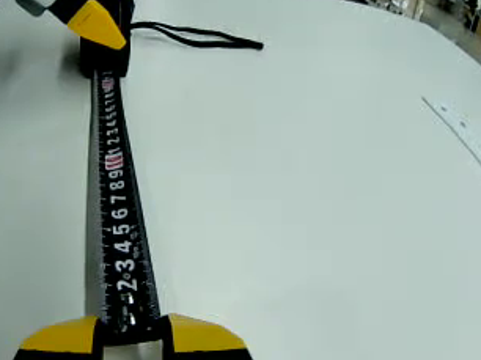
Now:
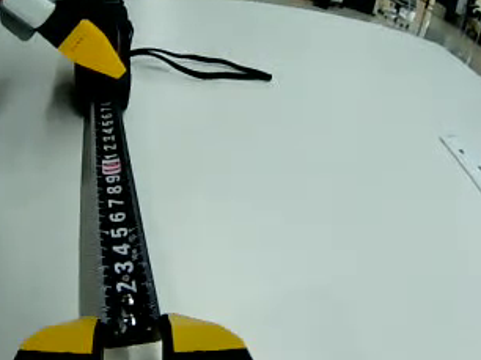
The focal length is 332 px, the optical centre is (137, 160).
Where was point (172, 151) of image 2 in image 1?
[175, 105]
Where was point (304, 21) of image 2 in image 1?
[299, 2]
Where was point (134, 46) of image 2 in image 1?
[134, 20]
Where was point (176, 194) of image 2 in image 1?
[181, 138]
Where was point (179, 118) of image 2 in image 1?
[180, 79]
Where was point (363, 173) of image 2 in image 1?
[353, 126]
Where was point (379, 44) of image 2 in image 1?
[368, 23]
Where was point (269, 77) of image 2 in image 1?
[261, 46]
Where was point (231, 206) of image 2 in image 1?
[232, 148]
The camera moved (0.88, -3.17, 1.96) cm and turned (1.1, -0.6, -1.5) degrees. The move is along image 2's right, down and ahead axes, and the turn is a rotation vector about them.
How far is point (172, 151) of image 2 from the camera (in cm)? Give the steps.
Match in image 1: (175, 105)
Lens distortion: small
With the camera's turn undone = (175, 105) rotated by (-1.1, 0.6, 1.5) degrees = (180, 113)
Disparity in y = 113 − 151 = -38 px
Pixels from centre = 113 − 160 = -47 px
Depth = (focal length × move down − pixels from centre × move ahead) / disparity = (332 × (-3.17) − (-47) × 1.96) / (-38) = (-1052.44 − (-92.12)) / (-38) = -960.32 / (-38) = 25.3 cm
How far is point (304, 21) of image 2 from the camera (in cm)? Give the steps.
Match in image 1: (299, 2)
Lens distortion: too large to triangulate
Estimated depth ≈ 53.3 cm
